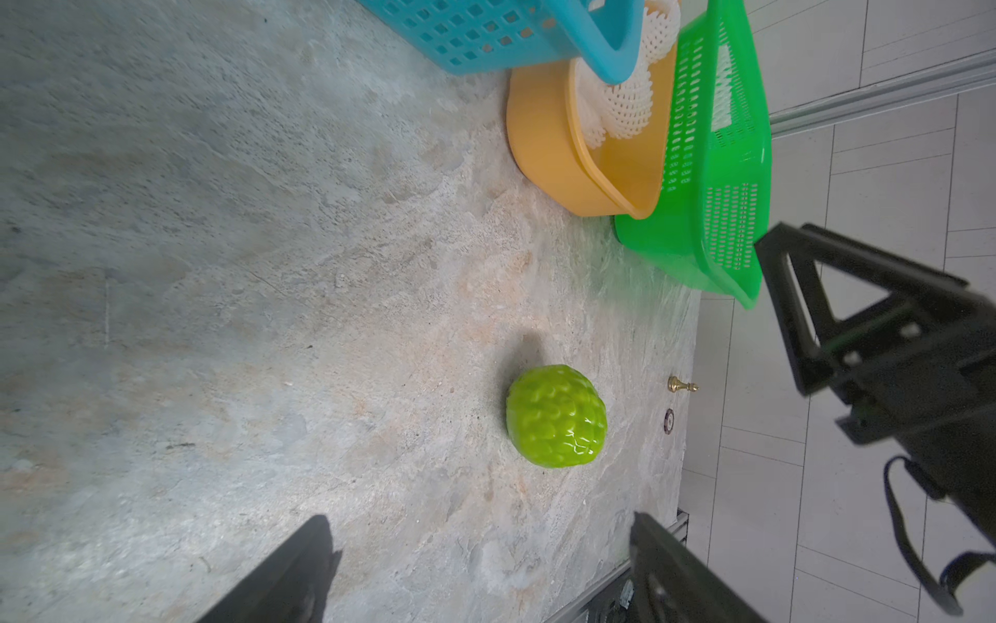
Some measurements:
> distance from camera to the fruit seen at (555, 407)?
about 23.8 centimetres
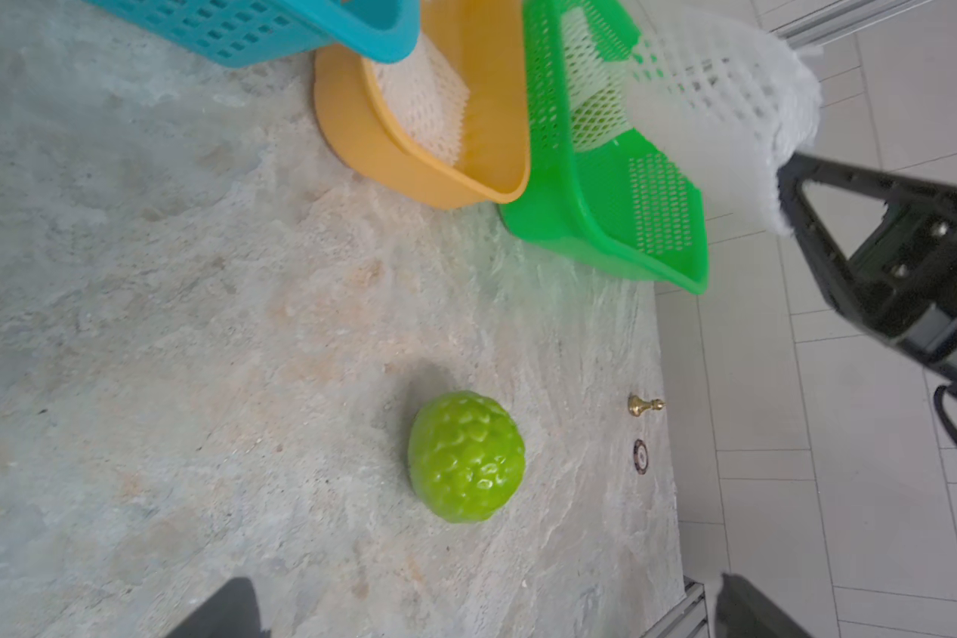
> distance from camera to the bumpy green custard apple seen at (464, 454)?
about 28.9 centimetres
